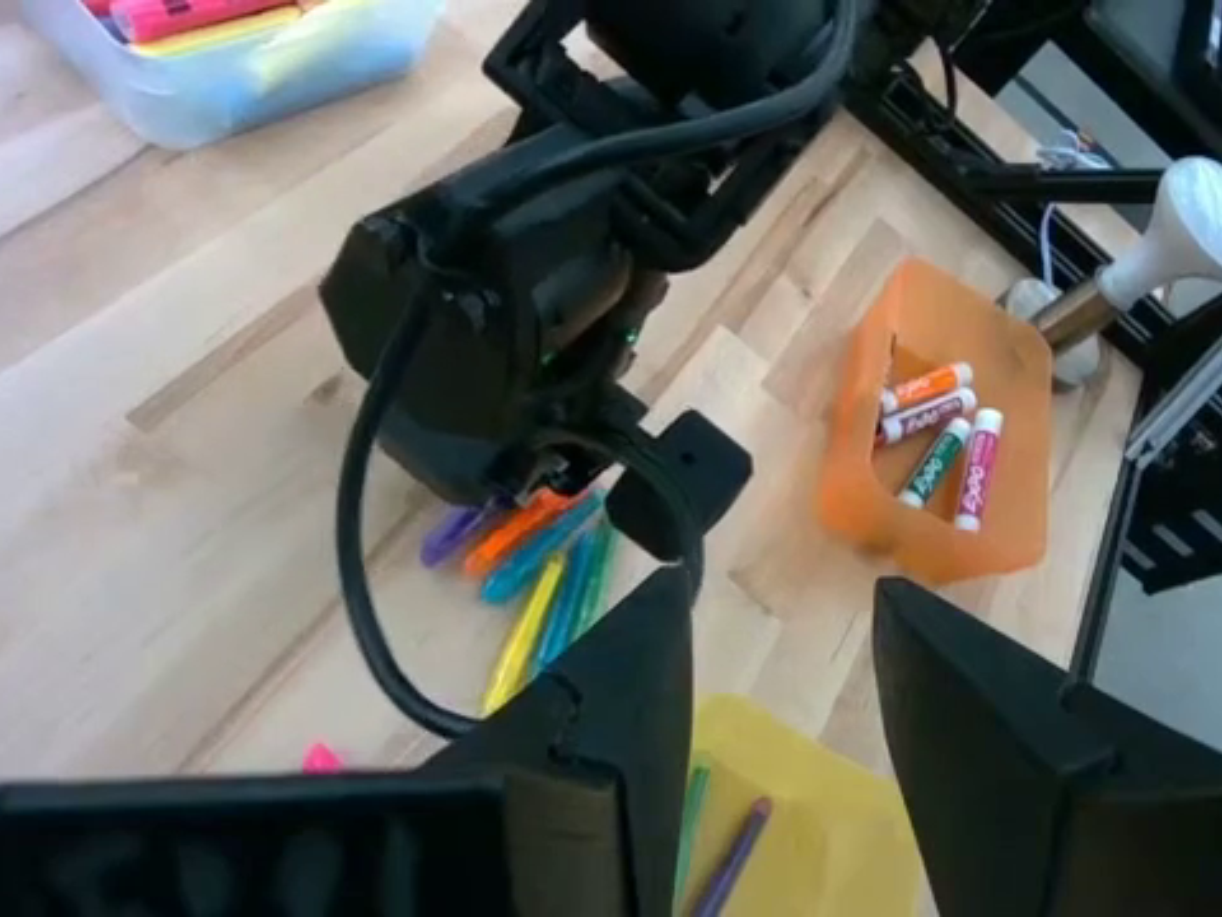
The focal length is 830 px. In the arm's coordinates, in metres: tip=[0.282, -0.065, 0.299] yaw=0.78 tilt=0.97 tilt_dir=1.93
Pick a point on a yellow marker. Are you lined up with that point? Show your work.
Yellow marker: pixel (525, 632)
Spot straight below the gripper: (376, 817)
Offset right in the picture ≈ 0.050 m
Offset up in the picture ≈ 0.082 m
Picture right, in the arm's axes = (cos(yaw), sin(yaw)) = (cos(0.78), sin(0.78)) = (0.711, 0.703)
Picture up, in the arm's axes = (-sin(yaw), cos(yaw)) = (-0.703, 0.711)
Move = offset right * picture right + offset up * picture up = 0.050 * (0.711, 0.703) + 0.082 * (-0.703, 0.711) = (-0.022, 0.093) m
Goal = tip + move = (0.282, -0.065) + (-0.022, 0.093) = (0.260, 0.028) m
Distance to move = sqrt((-0.022)^2 + 0.093^2) = 0.096 m
Lined up (within 0.02 m)? 0.096 >= 0.02, so no
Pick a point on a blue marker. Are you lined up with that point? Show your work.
Blue marker: pixel (510, 582)
Spot straight below the gripper: (376, 817)
Offset right in the picture ≈ 0.040 m
Offset up in the picture ≈ 0.106 m
Picture right, in the arm's axes = (cos(yaw), sin(yaw)) = (cos(0.78), sin(0.78)) = (0.711, 0.703)
Picture up, in the arm's axes = (-sin(yaw), cos(yaw)) = (-0.703, 0.711)
Move = offset right * picture right + offset up * picture up = 0.040 * (0.711, 0.703) + 0.106 * (-0.703, 0.711) = (-0.046, 0.103) m
Goal = tip + move = (0.282, -0.065) + (-0.046, 0.103) = (0.236, 0.038) m
Distance to move = sqrt((-0.046)^2 + 0.103^2) = 0.113 m
Lined up (within 0.02 m)? 0.113 >= 0.02, so no
